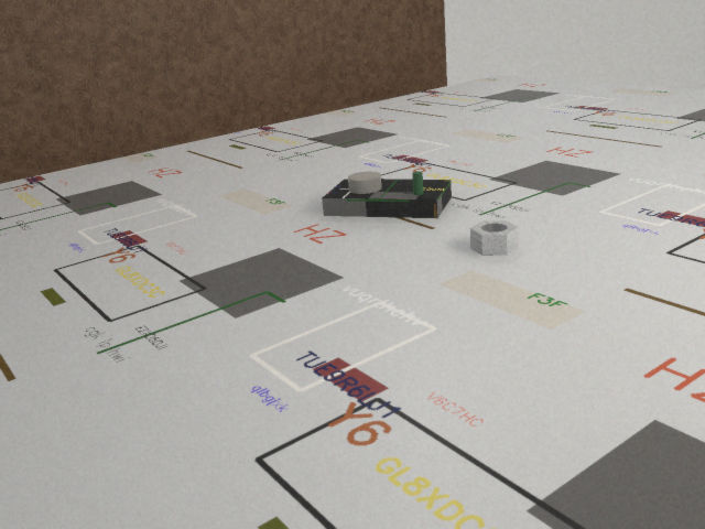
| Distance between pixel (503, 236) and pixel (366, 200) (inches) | 5.0 inches |
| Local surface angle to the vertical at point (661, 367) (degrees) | 90° |
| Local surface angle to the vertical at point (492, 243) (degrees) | 0° |
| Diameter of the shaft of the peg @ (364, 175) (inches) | 1.0 inches |
